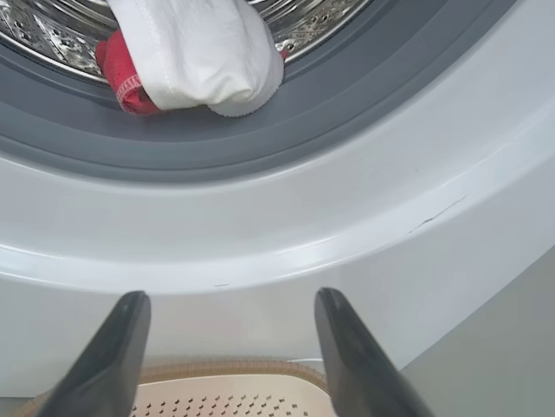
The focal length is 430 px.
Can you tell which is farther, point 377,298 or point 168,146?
point 377,298

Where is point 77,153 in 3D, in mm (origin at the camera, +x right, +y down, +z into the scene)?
(-103, -28, 208)

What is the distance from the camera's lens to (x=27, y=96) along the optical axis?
0.697 ft

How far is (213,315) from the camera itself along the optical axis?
0.971ft

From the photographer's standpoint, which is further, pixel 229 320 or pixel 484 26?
pixel 229 320

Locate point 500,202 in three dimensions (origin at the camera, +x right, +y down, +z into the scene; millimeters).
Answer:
(127, -3, 255)

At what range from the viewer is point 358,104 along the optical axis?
0.692 ft

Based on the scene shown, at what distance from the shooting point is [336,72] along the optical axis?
22.0 cm

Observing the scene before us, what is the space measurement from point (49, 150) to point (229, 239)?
11.7cm

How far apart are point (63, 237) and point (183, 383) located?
0.161 metres

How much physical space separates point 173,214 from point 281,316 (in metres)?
0.119

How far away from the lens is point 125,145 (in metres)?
0.219

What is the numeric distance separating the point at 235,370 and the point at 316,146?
20.8 cm

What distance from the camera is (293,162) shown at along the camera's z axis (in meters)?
0.235

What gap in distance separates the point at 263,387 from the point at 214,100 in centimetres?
25.3

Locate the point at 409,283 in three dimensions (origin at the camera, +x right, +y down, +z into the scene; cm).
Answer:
(9.2, 5.3, 30.3)

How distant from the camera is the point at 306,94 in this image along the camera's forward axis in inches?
8.76

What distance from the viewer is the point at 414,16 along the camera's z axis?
7.60 inches

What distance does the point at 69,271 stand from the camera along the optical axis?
0.251 meters

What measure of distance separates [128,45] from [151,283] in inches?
5.68
